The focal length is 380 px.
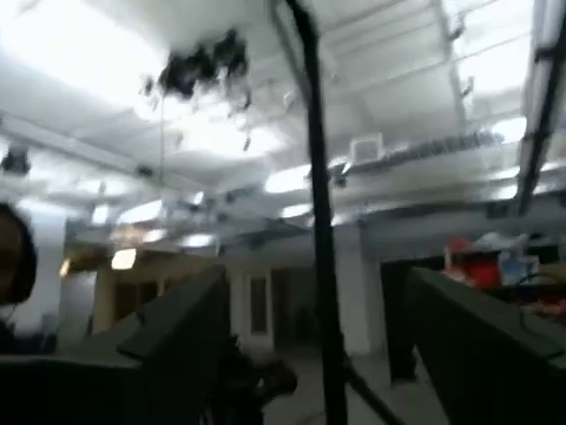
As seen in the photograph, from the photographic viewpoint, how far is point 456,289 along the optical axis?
8.7cm

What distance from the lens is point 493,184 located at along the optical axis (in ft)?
14.314

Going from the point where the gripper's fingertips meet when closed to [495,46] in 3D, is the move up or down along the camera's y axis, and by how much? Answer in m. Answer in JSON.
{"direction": "up", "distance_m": 1.114}

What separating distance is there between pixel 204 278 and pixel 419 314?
5.4cm

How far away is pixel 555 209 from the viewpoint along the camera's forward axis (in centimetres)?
420.8

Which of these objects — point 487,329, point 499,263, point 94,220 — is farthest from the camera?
point 94,220

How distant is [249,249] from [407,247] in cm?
192.3

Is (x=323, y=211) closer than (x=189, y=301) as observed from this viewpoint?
No

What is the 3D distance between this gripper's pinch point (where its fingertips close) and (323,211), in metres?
0.696

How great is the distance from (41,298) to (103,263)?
0.768m

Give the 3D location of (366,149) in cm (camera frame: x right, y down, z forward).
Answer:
(80.9, -61.6, 374.2)

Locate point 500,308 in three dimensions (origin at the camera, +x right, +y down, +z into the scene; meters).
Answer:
(0.043, 0.019, 0.076)

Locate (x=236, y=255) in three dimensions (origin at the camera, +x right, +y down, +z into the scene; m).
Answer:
(-0.588, 0.540, 4.785)

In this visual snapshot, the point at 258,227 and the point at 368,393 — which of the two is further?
the point at 258,227

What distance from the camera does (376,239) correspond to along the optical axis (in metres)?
4.747

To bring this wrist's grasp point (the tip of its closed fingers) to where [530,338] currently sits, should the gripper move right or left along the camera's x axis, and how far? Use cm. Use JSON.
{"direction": "right", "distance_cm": 3.3}

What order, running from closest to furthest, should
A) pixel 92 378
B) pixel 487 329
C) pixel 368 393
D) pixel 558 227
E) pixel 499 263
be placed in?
1. pixel 92 378
2. pixel 487 329
3. pixel 368 393
4. pixel 499 263
5. pixel 558 227

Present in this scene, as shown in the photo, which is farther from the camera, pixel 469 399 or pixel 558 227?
pixel 558 227

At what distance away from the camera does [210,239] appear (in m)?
4.783

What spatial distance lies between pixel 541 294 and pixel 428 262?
255.0cm

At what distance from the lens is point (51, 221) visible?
4.582 meters

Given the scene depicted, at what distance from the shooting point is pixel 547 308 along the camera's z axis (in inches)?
76.98

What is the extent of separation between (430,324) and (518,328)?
0.024 meters

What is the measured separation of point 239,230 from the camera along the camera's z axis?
4832 millimetres

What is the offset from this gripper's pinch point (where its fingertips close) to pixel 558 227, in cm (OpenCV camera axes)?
(298.2, 14.1, 405.2)

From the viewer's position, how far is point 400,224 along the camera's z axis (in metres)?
4.701

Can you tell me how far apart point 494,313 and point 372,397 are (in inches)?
30.00
